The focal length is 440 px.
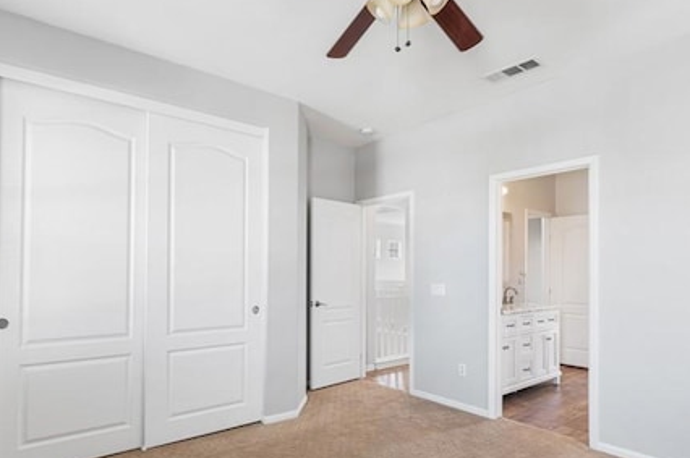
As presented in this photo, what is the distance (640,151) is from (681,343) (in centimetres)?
127

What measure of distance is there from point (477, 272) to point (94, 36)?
11.1ft

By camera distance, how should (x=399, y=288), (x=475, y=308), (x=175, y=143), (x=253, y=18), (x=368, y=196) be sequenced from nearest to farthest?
(x=253, y=18), (x=175, y=143), (x=475, y=308), (x=368, y=196), (x=399, y=288)

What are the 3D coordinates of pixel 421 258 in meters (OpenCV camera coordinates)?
(0.75, 0.31, 4.44)

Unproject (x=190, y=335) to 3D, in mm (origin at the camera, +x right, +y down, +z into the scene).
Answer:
(-1151, 797, 3154)

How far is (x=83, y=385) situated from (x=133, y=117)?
1827 mm

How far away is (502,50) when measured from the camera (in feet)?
10.2

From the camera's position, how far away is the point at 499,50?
10.2 feet

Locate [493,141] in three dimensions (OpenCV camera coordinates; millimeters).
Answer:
(1259, -732, 3975)

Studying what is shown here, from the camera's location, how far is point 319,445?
3042mm

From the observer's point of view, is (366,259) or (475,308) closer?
(475,308)

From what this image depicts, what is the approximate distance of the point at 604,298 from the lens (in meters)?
3.20

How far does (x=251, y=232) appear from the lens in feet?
11.7

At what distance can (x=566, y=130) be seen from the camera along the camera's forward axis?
11.5 feet

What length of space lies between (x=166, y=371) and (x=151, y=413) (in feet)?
0.98

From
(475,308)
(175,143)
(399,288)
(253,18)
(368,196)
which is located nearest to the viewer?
(253,18)

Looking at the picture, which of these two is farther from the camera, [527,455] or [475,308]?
[475,308]

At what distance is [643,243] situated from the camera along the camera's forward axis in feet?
10.0

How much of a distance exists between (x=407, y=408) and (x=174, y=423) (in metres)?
2.03

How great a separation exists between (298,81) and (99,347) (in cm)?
241

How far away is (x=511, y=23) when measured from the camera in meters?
2.79

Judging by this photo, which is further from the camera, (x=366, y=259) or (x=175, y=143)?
(x=366, y=259)

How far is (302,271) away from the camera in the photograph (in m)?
3.96
